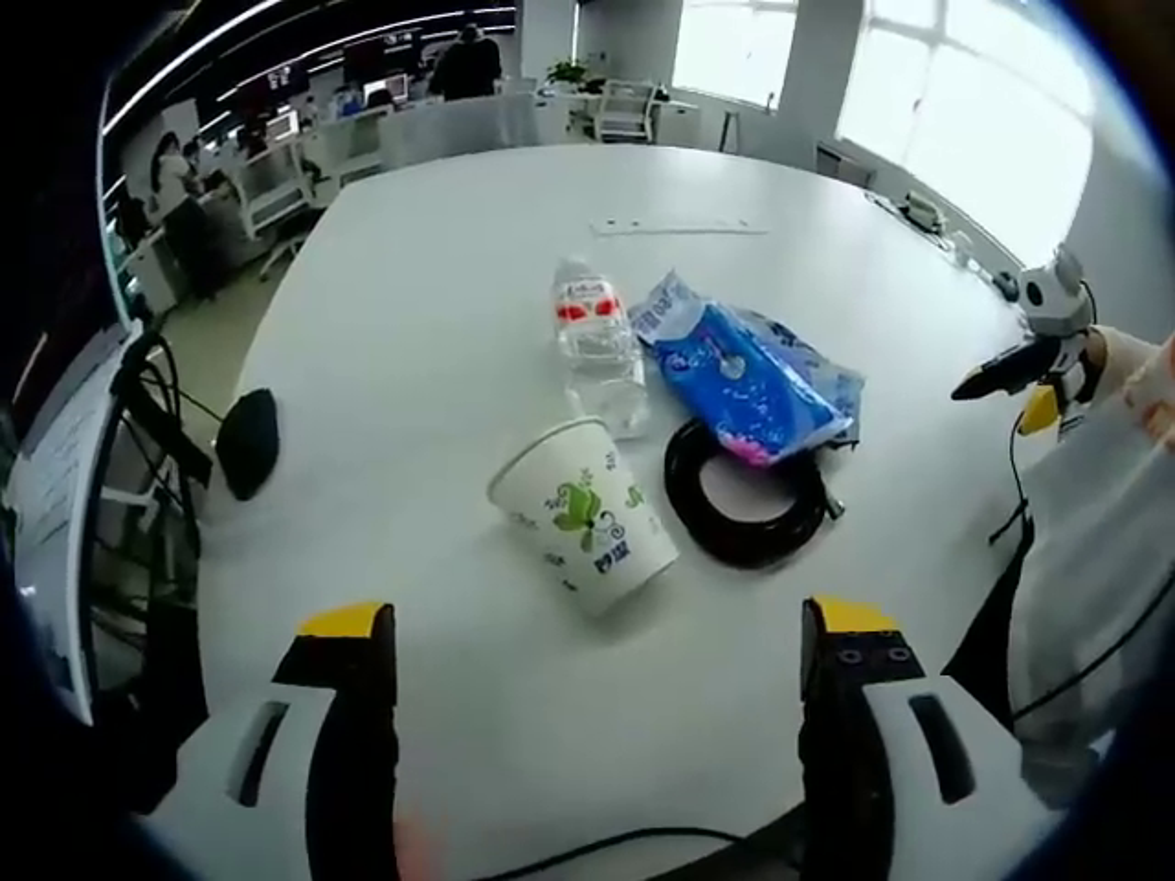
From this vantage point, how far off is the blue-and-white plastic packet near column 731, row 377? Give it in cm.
about 25.7 cm
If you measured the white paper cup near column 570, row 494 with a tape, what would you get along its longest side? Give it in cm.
about 7.9 cm
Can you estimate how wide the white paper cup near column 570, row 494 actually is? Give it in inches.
about 2.2 in
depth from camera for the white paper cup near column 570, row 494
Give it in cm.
about 16.7 cm
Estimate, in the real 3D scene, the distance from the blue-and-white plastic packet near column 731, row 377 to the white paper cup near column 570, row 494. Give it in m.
about 0.153 m
